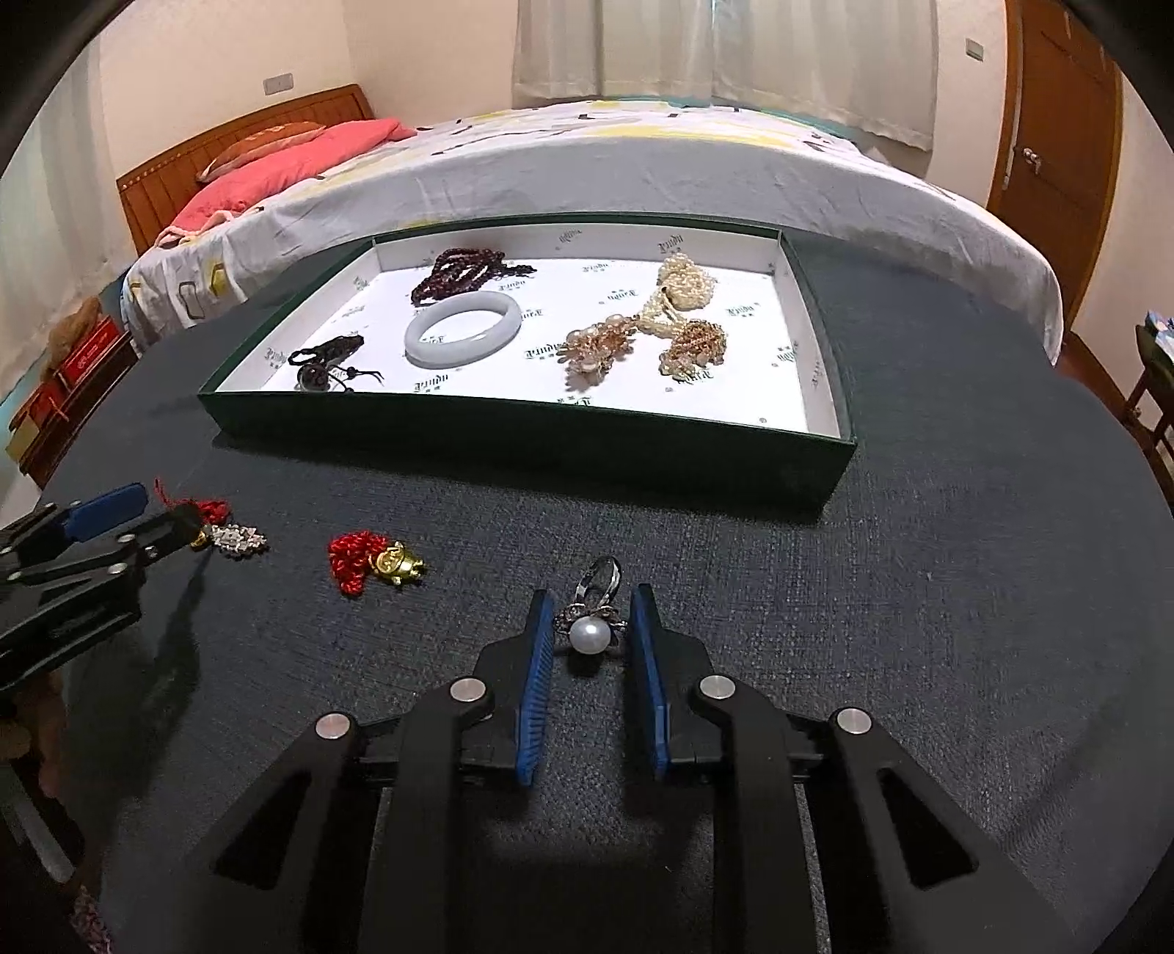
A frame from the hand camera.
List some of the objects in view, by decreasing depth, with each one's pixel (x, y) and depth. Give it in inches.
- bed: [604, 155], 15.3 in
- black cord necklace: [319, 367], 8.6 in
- white jade bangle: [473, 348], 8.5 in
- green jewelry box tray: [786, 441], 5.1 in

